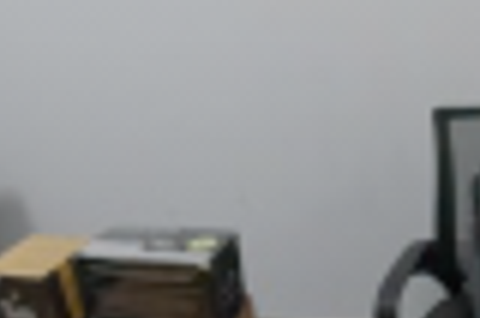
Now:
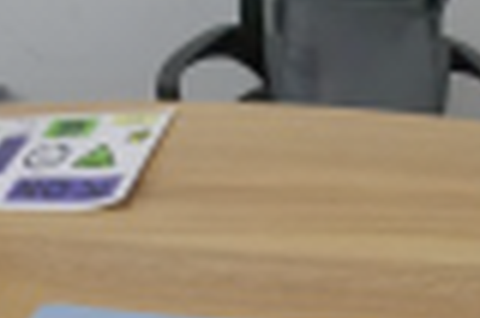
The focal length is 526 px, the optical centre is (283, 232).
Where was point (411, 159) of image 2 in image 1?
out of view
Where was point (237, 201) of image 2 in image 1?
out of view
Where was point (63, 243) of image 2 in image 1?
out of view
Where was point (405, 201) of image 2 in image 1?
out of view
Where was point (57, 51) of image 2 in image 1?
hidden
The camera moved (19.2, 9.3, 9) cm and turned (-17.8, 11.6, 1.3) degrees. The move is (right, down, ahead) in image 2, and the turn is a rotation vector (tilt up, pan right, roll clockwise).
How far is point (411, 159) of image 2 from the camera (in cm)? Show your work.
Same point in image 1: out of view, so can't triangulate
Depth by eye ~ 39.1 cm
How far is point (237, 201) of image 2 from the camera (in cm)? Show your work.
Same point in image 1: out of view, so can't triangulate
Depth by eye ~ 35.0 cm
